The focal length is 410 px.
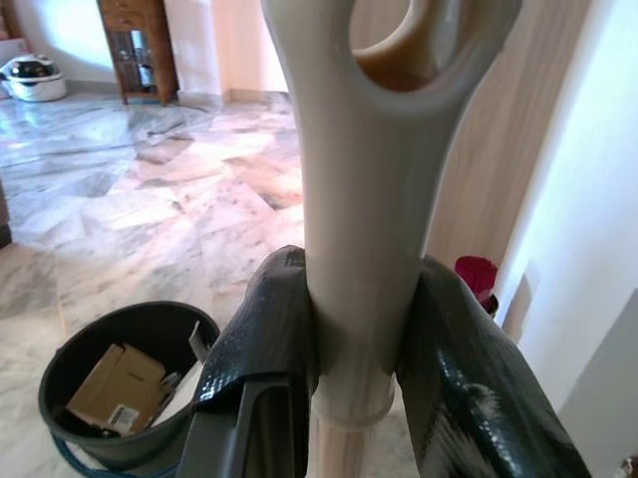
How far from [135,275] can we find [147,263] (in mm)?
64

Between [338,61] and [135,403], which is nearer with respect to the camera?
[338,61]

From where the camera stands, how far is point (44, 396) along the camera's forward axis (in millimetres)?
631

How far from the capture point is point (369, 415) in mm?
102

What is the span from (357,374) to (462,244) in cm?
94.9

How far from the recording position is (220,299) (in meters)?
1.168

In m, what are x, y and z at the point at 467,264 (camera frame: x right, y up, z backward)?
(0.299, -0.053, -0.831)

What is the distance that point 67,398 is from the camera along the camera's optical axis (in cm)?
68.9

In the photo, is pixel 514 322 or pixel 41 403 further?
pixel 514 322

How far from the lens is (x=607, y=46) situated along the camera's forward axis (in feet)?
2.113

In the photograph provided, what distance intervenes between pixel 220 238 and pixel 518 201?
3.122ft

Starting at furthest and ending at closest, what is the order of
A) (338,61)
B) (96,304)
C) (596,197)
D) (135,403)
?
1. (96,304)
2. (135,403)
3. (596,197)
4. (338,61)

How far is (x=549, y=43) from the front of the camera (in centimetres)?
72.7

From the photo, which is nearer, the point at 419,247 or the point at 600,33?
the point at 419,247

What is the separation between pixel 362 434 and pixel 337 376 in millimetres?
34

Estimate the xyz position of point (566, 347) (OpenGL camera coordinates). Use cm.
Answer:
(36.8, -16.3, -60.4)

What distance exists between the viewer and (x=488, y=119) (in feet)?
2.688

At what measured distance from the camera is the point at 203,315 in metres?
0.736

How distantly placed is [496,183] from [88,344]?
872 millimetres

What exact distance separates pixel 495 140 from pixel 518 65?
147 millimetres

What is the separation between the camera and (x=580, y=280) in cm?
59.2

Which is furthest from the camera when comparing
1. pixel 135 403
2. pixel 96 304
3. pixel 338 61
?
pixel 96 304

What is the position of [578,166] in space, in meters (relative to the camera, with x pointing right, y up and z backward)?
(0.430, 0.120, -0.674)
